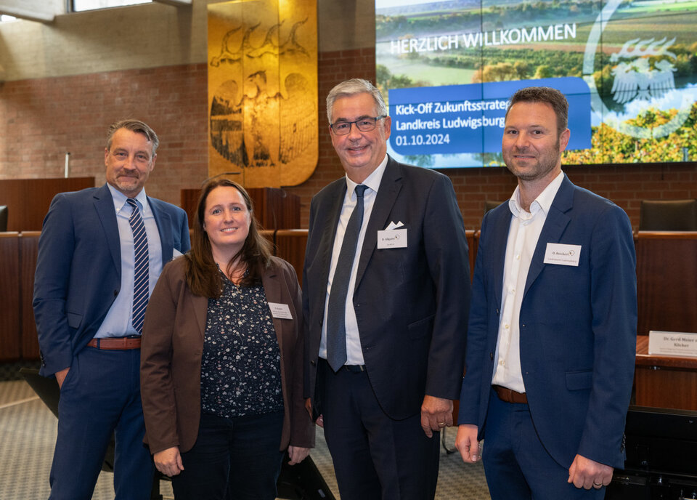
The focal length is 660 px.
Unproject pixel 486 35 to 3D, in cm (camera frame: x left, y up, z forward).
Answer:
(-150, 232, 711)

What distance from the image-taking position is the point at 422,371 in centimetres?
189

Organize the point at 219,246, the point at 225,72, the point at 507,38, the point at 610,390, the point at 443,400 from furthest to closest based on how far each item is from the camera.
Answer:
the point at 225,72 → the point at 507,38 → the point at 219,246 → the point at 443,400 → the point at 610,390

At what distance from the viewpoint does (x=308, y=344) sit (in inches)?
81.8

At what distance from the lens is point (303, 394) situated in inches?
81.6

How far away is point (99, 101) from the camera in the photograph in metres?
9.61

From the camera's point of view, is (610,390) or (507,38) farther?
(507,38)

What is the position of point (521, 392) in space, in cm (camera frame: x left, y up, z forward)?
(-44, -36, 165)

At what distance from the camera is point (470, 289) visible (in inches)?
73.7

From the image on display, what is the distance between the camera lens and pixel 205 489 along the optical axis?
205cm

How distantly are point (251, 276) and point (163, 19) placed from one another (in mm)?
8067

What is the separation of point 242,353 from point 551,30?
599 centimetres

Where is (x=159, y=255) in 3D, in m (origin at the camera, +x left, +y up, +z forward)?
(0.71, -0.02, 2.45)

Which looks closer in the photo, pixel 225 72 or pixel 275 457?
pixel 275 457

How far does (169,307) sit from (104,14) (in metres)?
8.87

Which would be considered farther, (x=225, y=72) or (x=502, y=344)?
(x=225, y=72)

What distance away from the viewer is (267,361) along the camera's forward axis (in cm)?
207

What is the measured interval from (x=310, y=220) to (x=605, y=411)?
1.13m

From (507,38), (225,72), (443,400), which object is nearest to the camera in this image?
(443,400)

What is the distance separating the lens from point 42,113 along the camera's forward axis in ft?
32.8

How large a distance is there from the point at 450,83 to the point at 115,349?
5.84m

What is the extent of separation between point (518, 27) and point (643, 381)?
5212 mm

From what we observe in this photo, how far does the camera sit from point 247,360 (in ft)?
6.71
